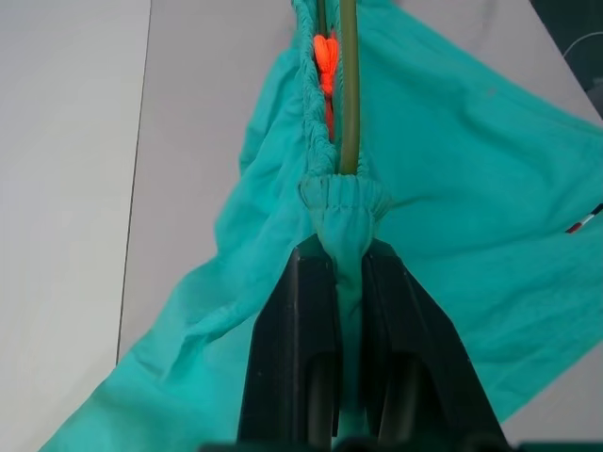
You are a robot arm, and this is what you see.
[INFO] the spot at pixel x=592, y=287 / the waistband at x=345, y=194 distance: 8 inches
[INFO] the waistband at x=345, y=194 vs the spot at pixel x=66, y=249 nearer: The waistband at x=345, y=194
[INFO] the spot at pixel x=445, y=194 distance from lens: 10 inches
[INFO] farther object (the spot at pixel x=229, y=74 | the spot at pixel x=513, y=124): The spot at pixel x=229, y=74
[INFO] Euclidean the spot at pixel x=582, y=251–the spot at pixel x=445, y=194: 3 inches
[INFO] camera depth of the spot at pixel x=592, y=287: 8 inches
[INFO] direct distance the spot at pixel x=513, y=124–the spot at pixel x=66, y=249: 14 inches
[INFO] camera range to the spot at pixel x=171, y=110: 14 inches
